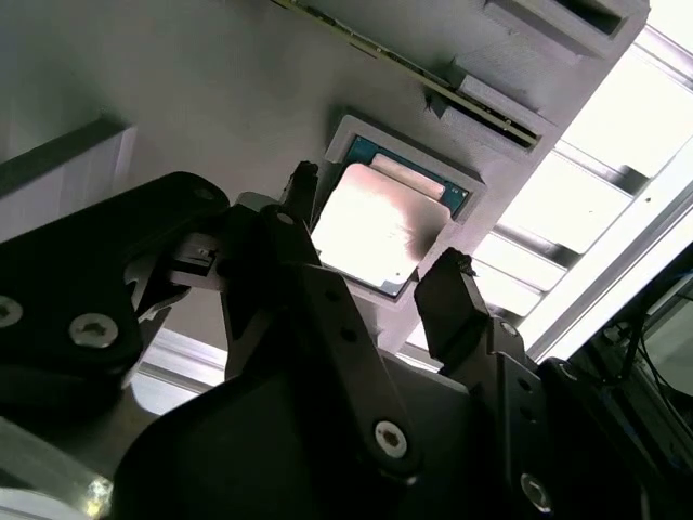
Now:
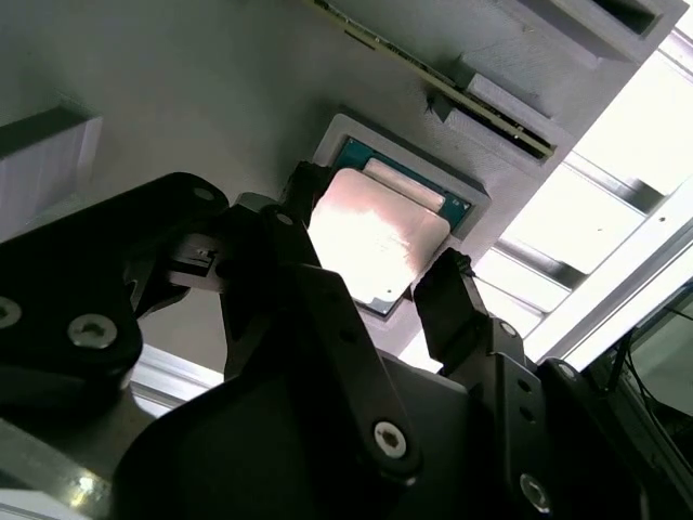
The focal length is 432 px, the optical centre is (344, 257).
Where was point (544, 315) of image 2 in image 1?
[543, 294]
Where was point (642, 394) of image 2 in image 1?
[657, 382]
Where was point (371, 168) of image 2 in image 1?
[378, 162]
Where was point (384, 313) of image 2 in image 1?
[394, 295]
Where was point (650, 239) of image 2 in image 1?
[638, 219]
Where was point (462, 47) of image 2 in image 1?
[455, 51]
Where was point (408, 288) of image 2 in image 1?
[415, 271]
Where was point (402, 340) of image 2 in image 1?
[411, 321]
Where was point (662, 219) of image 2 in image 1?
[647, 200]
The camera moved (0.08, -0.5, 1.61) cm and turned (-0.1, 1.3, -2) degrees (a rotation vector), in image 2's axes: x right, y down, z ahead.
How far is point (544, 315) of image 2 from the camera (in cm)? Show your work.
Same point in image 1: (543, 294)
Lens distortion: small
With the camera's turn undone = (543, 294) rotated by (0.1, -1.3, 2) degrees = (530, 300)
Parallax in y = 300 - 315 = -15 px
Pixels from centre = 300 - 257 = 43 px
Depth = (focal length × move down - pixels from centre × move ahead) / parallax = (432 × (-0.5) - 43 × 1.61) / (-15) = (-216 - 69.23) / (-15) = -285.23 / (-15) = 19.0 cm
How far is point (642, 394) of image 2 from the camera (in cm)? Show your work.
Same point in image 1: (657, 382)
Lens distortion: small
With the camera's turn undone = (657, 382) rotated by (0.1, -1.3, 2) degrees = (638, 390)
Parallax in x = 638 - 642 = -4 px, too small to triangulate
Depth ≈ 100.6 cm
